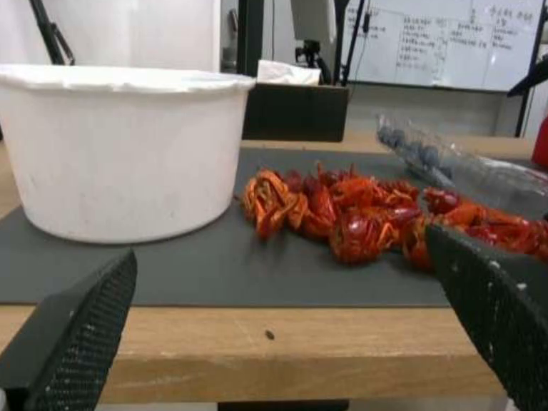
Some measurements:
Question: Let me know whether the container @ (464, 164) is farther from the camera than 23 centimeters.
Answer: yep

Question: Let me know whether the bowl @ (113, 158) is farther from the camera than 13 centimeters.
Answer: yep

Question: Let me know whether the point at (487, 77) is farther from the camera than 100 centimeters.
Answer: yep

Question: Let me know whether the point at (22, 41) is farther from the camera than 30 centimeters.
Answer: yep

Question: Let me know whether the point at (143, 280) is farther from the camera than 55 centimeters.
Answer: nope

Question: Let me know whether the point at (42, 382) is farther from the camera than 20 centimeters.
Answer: nope

